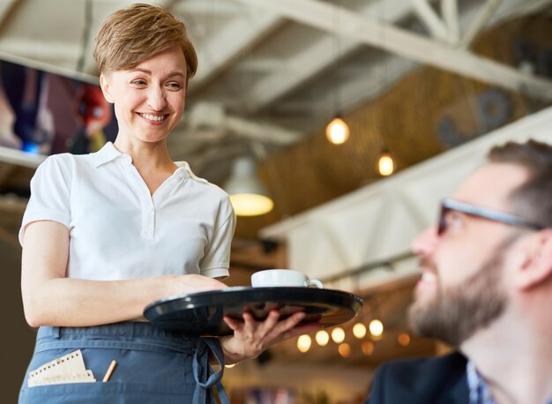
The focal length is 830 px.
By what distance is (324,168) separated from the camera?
7.66 meters

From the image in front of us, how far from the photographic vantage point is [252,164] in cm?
646

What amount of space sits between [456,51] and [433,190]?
1.28m

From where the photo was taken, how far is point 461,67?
6.02 meters

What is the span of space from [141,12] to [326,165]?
20.4ft

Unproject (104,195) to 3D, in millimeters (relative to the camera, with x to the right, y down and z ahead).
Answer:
(-288, -11, 1391)

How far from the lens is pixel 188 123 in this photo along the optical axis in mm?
8320

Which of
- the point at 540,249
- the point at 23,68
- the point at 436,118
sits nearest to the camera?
the point at 540,249

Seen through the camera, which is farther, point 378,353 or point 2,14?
point 378,353

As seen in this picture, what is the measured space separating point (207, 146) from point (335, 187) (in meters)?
2.02

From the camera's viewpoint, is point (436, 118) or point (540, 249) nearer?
point (540, 249)

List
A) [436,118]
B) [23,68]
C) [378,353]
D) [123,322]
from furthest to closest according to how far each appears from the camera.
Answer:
[378,353]
[436,118]
[23,68]
[123,322]

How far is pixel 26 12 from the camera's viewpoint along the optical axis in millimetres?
7016

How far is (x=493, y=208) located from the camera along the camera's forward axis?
1.07 meters

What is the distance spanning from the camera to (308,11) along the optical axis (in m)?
5.55

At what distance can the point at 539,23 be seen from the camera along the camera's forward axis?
5926 millimetres

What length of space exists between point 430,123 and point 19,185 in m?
4.15

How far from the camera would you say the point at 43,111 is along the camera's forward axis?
195 inches

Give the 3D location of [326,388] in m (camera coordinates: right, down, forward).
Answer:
(0.90, 3.31, 14.67)

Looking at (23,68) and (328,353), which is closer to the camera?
(23,68)

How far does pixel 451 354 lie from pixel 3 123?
13.8 feet

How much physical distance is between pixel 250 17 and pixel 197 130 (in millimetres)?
1562

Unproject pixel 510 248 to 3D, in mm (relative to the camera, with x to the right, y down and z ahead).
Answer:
(296, 58, 1044)
